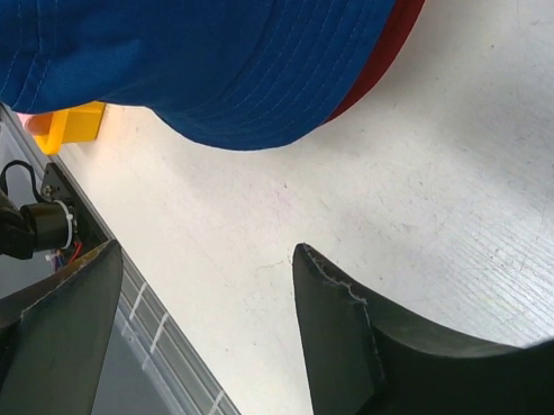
- The navy blue hat at (241,33) within 17 cm of the fingers' ends?
[1] Yes
[2] No
- 1
